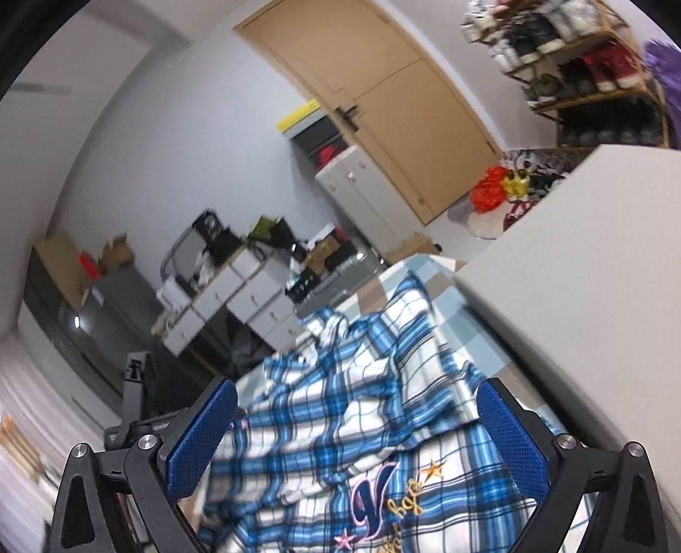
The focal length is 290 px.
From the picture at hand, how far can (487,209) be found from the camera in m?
1.44

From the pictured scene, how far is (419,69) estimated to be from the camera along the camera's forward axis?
158.1 cm

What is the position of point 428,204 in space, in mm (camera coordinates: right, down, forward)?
(619, -520, 1937)

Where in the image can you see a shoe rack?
[572,56]

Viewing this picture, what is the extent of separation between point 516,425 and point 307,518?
28.5cm

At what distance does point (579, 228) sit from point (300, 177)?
1.83 m

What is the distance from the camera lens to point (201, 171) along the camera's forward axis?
6.006 feet

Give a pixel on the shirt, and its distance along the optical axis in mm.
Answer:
[349,414], 303 mm

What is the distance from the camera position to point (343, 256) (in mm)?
1399

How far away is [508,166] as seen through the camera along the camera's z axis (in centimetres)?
145.7

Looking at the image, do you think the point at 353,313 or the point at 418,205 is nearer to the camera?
the point at 353,313

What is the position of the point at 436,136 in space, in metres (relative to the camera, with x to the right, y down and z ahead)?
(0.653, -0.992, 1.761)

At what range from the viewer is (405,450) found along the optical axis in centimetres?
23.1

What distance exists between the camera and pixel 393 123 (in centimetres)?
173.8

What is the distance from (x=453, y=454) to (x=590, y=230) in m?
0.28

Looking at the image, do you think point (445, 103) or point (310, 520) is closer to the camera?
point (310, 520)

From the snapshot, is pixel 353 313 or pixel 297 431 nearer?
pixel 297 431

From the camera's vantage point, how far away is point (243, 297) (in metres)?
1.65

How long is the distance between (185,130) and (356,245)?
1.59 meters

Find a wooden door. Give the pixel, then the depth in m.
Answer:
(387, 89), 1.649 m

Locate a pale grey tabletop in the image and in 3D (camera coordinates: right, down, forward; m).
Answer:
(605, 275), at (0.236, -0.006, 0.175)
